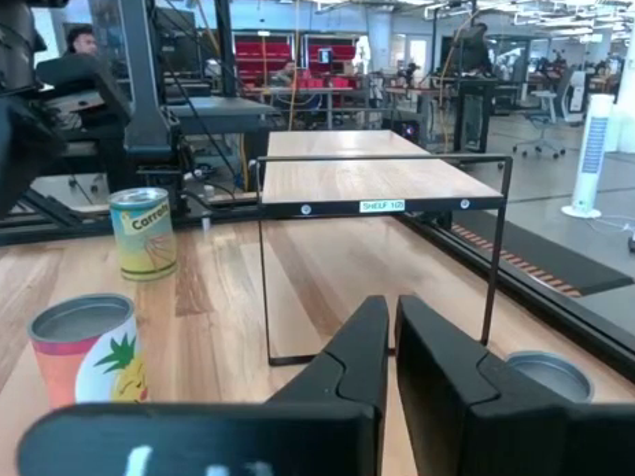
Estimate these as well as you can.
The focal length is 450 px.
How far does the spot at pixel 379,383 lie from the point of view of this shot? about 2.5 in
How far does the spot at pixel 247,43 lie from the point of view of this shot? about 153.7 in
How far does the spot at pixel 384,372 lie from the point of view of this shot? about 2.6 in
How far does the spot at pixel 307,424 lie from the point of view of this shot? about 1.4 in
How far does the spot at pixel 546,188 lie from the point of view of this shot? about 136.7 in
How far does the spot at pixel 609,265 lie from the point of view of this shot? about 90.6 in
